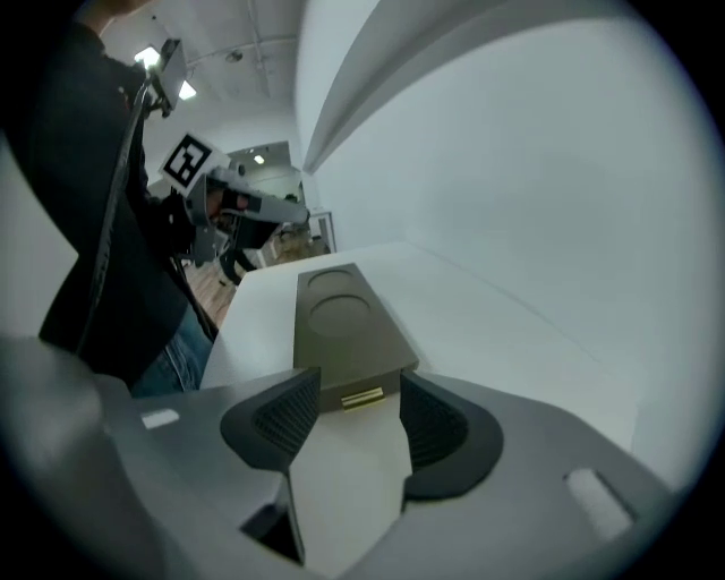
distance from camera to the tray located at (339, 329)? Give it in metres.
Approximately 0.193 m.
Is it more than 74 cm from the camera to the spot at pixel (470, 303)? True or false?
false
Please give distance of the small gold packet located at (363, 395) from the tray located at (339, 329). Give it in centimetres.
I'd say 7.7 cm.
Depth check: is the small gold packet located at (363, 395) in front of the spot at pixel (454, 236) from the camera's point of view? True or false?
true
